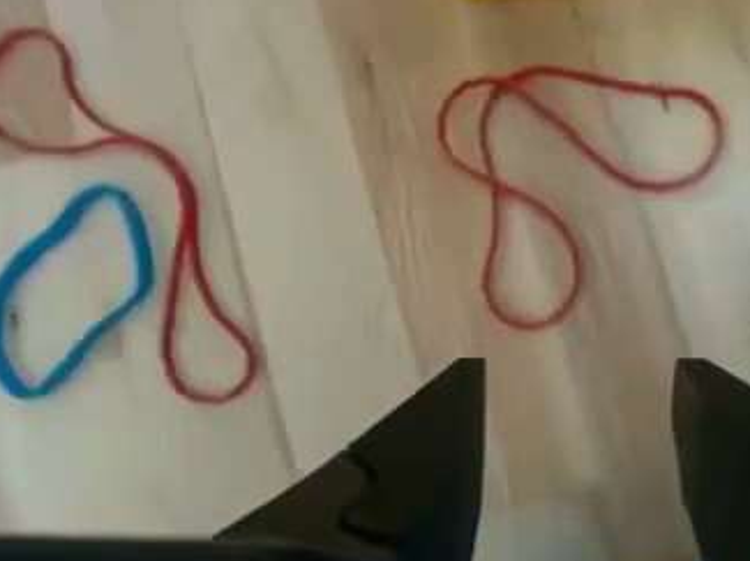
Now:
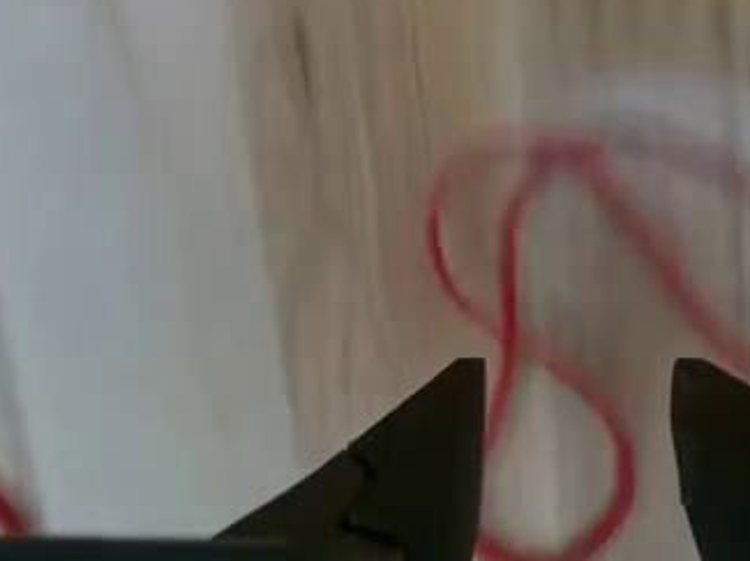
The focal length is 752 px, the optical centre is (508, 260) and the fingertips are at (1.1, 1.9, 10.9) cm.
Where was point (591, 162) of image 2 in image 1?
[521, 87]
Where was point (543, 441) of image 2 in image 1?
[524, 244]
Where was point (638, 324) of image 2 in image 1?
[565, 168]
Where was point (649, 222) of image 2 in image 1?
[559, 113]
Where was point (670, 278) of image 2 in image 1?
[578, 141]
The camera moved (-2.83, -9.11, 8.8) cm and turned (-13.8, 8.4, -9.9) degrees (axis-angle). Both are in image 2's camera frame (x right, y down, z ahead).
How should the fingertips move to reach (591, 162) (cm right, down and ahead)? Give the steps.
In image 1: (521, 87)
Lens distortion: small
Without the rotation = (521, 87) rotated by (13.8, -8.4, 9.9) degrees = (456, -125)
Disparity in y = -125 − 162 = -287 px
Pixels from centre = -125 − 260 = -385 px
Depth = (focal length × move down − pixels from centre × move ahead) ÷ disparity = (752 × (-9.11) − (-385) × 8.8) ÷ (-287) = (-6850.72 − (-3388)) ÷ (-287) = -3462.72 ÷ (-287) = 12.1 cm
Right of the camera = (x − centre x) × depth ÷ focal length = (591 − 508) × 12.1 ÷ 752 = 1.3 cm
Down from the camera = (y − centre y) × depth ÷ focal length = (162 − 260) × 12.1 ÷ 752 = -1.6 cm
Offset = (right, down, depth) − fingertips = (1.3, -1.6, 12.1) − (1.1, 1.9, 10.9) = (0.2, -3.5, 1.2) cm
Between the fingers? no
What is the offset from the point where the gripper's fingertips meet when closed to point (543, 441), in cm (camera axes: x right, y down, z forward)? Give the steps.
In image 1: (524, 244)
Lens distortion: small
Without the rotation = (524, 244) rotated by (13.8, -8.4, 9.9) degrees = (431, 51)
Disparity in y = 51 − 441 = -390 px
Pixels from centre = 51 − 260 = -209 px
Depth = (focal length × move down − pixels from centre × move ahead) ÷ disparity = (752 × (-9.11) − (-209) × 8.8) ÷ (-390) = (-6850.72 − (-1839.2)) ÷ (-390) = -5011.52 ÷ (-390) = 12.9 cm
Right of the camera = (x − centre x) × depth ÷ focal length = (543 − 508) × 12.9 ÷ 752 = 0.6 cm
Down from the camera = (y − centre y) × depth ÷ focal length = (441 − 260) × 12.9 ÷ 752 = 3.1 cm
Offset = (right, down, depth) − fingertips = (0.6, 3.1, 12.9) − (1.1, 1.9, 10.9) = (-0.5, 1.2, 2.0) cm
Between the fingers? no
